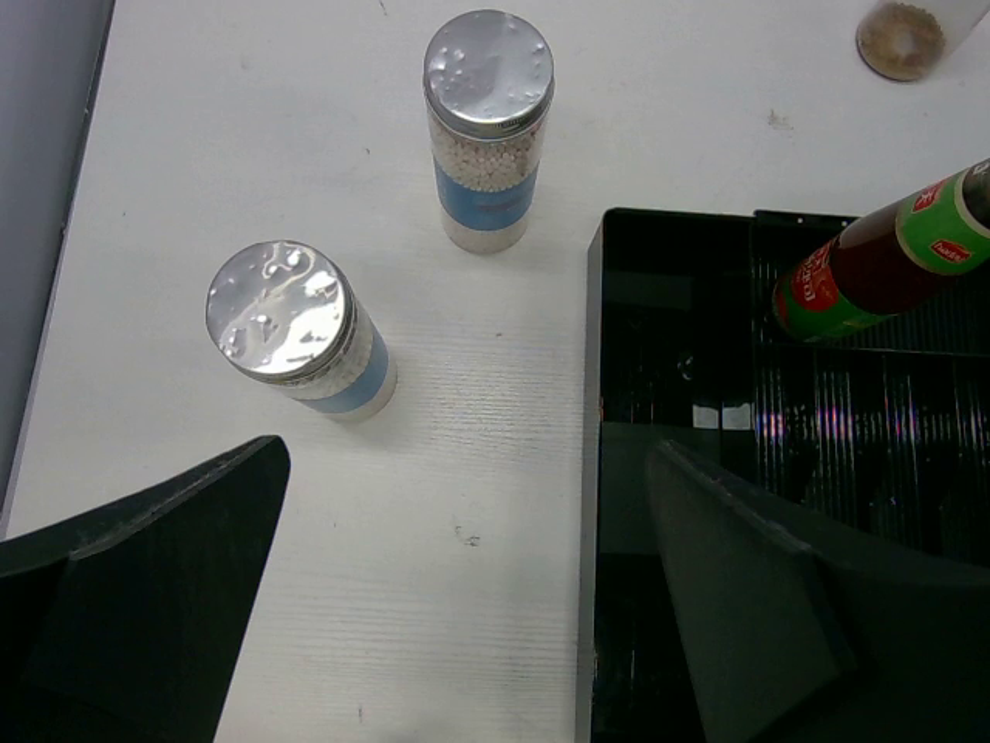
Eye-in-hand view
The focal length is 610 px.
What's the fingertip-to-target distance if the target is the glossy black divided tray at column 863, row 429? about 330 millimetres
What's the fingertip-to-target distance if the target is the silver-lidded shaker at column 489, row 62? about 190 millimetres
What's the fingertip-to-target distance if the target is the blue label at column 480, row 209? about 217 millimetres
